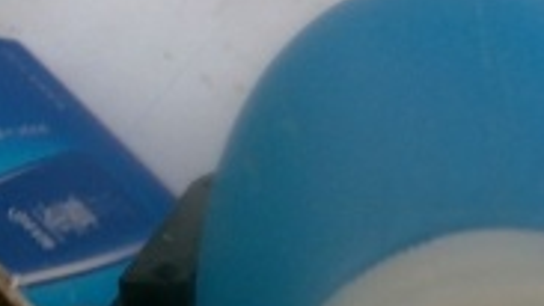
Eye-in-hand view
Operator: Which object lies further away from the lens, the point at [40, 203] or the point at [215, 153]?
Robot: the point at [215, 153]
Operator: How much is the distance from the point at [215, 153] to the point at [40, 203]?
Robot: 0.117 m
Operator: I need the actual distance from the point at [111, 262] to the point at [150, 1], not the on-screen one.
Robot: 0.161 m
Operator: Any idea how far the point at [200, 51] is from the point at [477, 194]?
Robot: 0.319 m
